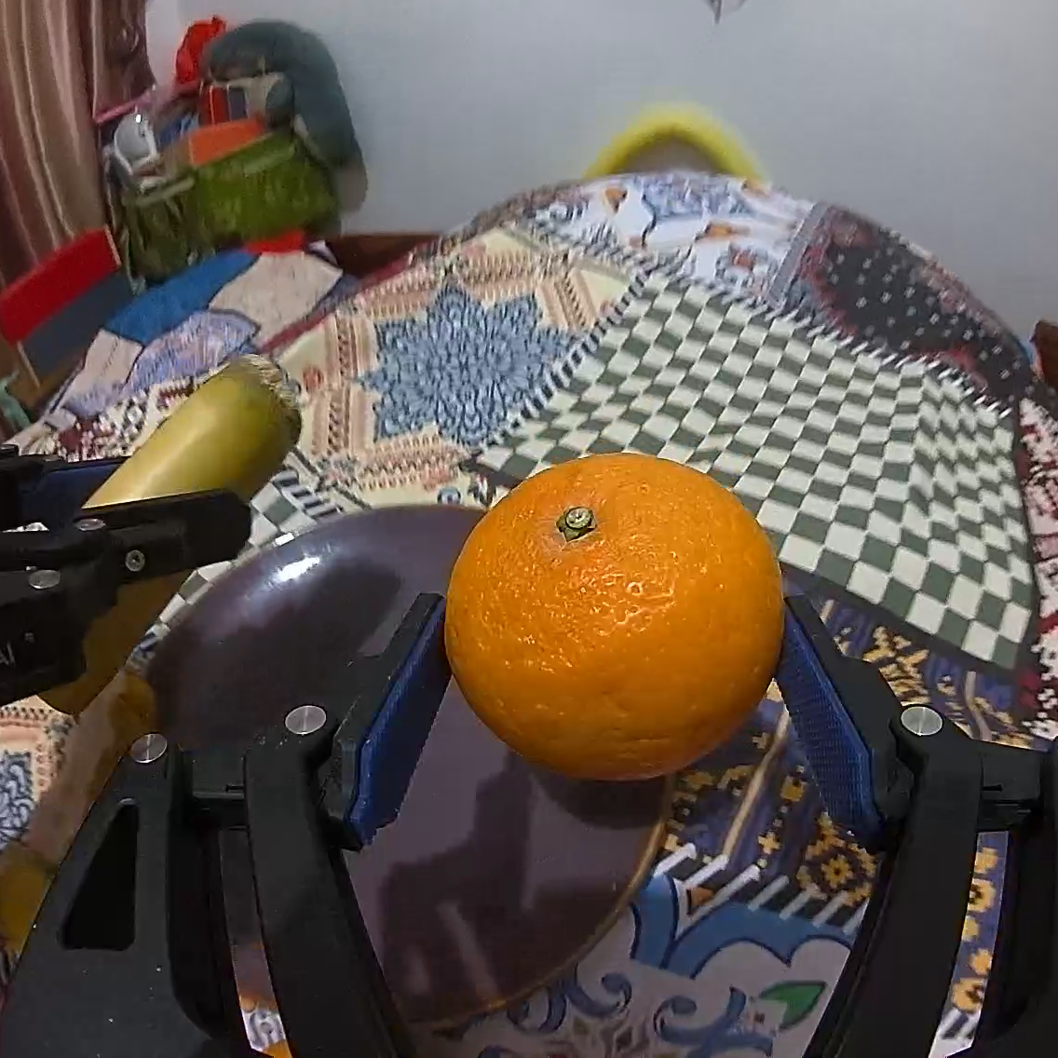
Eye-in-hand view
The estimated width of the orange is six centimetres.
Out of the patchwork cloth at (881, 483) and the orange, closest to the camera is the orange.
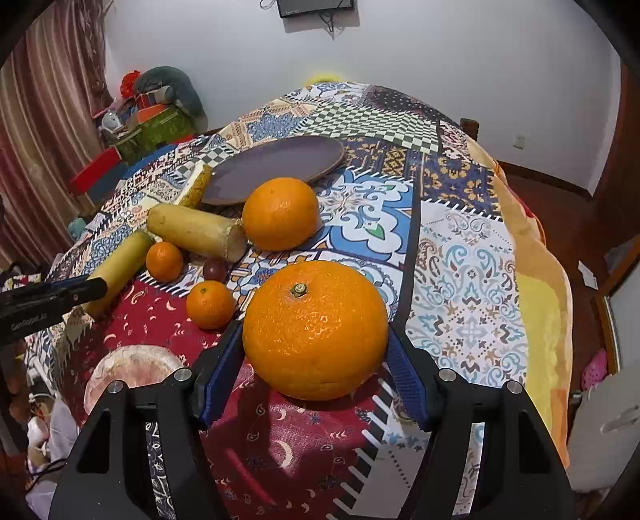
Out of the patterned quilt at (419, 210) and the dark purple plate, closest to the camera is the patterned quilt.
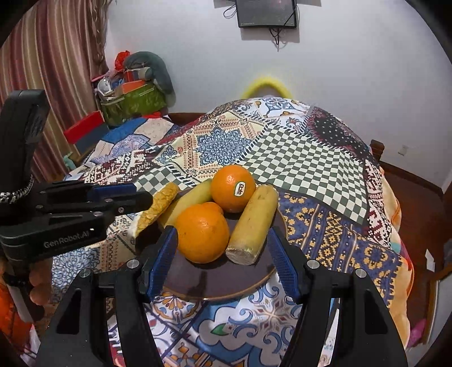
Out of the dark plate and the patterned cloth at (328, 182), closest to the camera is the dark plate.
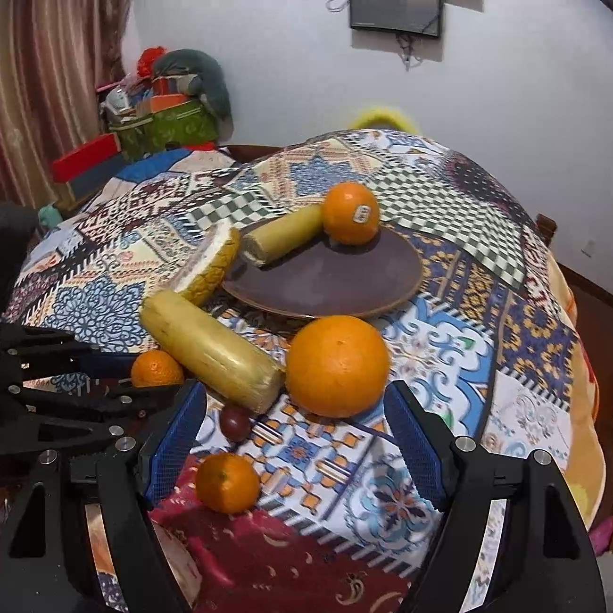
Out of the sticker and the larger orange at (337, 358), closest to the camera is the larger orange.
